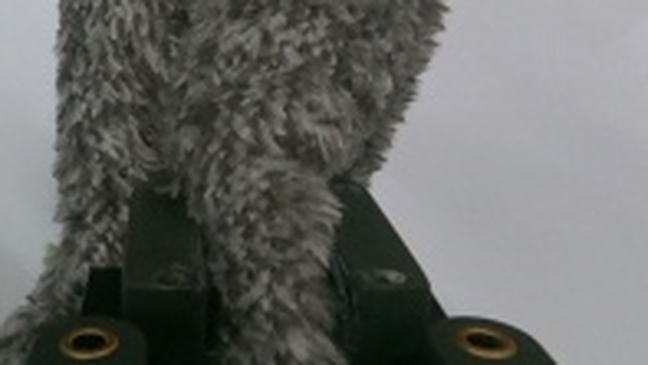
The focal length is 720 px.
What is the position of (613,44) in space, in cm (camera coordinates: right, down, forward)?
(10.5, -5.1, 29.0)

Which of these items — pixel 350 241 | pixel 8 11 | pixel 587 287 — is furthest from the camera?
pixel 8 11

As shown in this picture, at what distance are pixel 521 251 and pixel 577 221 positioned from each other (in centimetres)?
2.2

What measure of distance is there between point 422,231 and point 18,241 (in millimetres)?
161

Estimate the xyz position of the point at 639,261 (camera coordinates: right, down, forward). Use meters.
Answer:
(0.103, 0.026, 0.262)

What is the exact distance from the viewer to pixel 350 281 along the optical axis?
0.077m

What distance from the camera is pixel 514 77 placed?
288 millimetres

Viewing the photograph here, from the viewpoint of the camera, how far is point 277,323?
75mm

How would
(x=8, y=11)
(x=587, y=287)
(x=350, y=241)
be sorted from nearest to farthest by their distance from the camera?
1. (x=350, y=241)
2. (x=587, y=287)
3. (x=8, y=11)

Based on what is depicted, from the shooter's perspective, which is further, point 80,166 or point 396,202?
point 396,202

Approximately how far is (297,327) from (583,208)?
0.703 feet

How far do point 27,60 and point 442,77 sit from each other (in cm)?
18.0

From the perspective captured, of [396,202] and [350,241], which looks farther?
[396,202]

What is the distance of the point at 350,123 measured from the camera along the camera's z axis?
97 mm

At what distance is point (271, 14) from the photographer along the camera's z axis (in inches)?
3.76

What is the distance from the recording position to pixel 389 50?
0.104 meters

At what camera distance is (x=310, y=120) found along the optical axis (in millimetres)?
91

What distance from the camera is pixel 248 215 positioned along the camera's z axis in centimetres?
8.3

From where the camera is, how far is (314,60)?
9.4cm

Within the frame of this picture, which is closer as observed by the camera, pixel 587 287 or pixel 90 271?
pixel 90 271

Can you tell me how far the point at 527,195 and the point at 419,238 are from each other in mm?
41

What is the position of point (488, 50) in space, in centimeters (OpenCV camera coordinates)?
(6.1, -5.1, 29.3)

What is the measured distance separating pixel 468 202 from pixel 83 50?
19.7 centimetres
